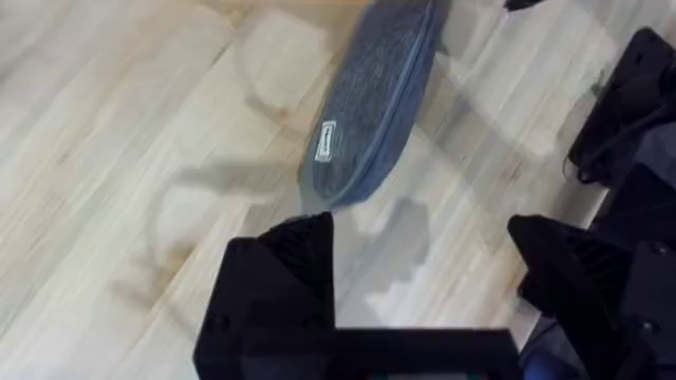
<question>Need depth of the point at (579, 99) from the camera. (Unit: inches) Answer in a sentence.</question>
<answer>From where the picture was taken, the point at (579, 99) is about 18.1 in away.</answer>
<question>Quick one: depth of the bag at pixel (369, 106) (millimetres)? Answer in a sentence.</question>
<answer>Looking through the camera, the bag at pixel (369, 106) is about 333 mm away.</answer>
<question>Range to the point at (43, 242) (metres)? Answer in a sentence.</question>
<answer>The camera is separated from the point at (43, 242) by 0.350 m.</answer>
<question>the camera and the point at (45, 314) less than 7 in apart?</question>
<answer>No</answer>
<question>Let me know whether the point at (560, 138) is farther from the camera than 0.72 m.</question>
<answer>No</answer>
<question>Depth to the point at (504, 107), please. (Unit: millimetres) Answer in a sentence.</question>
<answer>In this image, the depth of the point at (504, 107) is roughly 442 mm.</answer>
